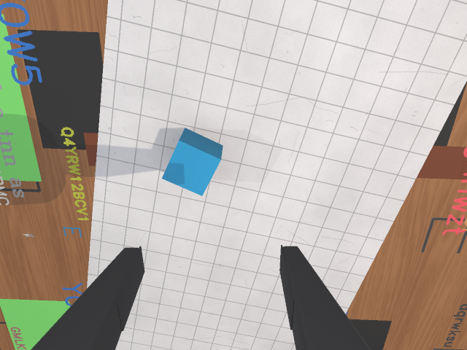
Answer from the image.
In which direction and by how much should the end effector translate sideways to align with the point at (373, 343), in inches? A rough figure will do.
Right: 5in.

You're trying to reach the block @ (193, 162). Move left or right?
Left.

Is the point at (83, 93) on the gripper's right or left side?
Left.

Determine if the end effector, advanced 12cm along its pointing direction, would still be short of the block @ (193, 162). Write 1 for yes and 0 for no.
0

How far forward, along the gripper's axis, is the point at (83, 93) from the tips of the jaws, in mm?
113mm.

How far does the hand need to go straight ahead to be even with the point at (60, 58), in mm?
113mm.

